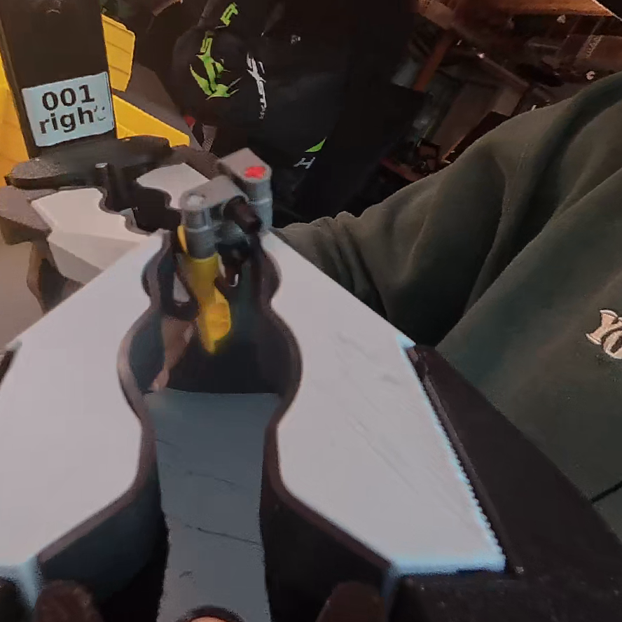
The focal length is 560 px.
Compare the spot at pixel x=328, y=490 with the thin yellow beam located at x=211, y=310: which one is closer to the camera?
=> spot at pixel x=328, y=490
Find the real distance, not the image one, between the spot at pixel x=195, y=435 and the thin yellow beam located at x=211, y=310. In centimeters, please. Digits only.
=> 19.3
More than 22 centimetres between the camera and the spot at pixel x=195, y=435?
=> yes
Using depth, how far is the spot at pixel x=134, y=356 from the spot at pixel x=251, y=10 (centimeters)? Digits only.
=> 110.5
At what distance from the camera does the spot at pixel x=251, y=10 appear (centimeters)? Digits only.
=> 103.4
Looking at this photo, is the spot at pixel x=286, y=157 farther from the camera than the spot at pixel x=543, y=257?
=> yes
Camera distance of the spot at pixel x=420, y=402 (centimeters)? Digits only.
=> 8.9
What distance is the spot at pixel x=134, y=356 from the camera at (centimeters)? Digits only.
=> 9.3
